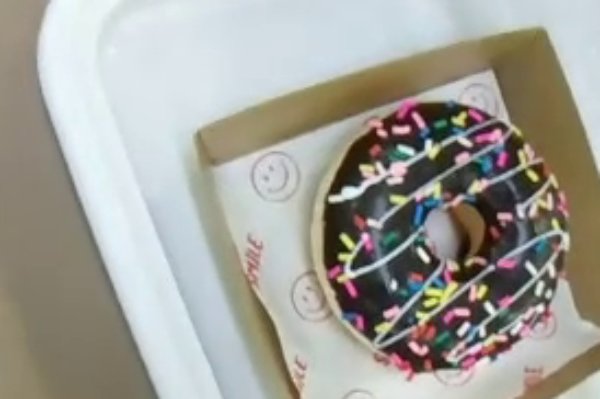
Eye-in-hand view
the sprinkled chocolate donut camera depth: 10.2 inches.
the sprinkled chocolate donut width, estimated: 3.5 inches.
